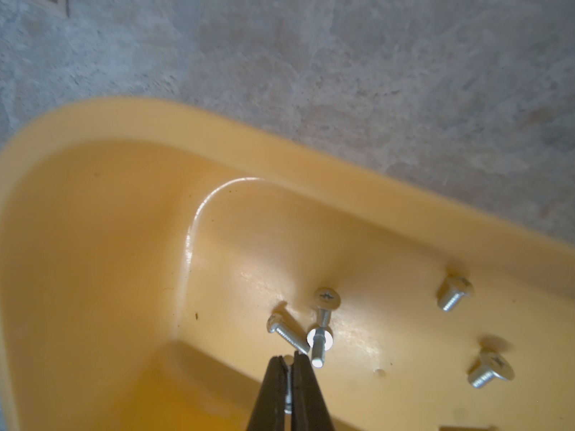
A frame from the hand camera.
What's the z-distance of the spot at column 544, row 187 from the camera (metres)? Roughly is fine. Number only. 0.08
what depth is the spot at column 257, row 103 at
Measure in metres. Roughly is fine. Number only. 0.10
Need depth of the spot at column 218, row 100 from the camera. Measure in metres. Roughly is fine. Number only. 0.10
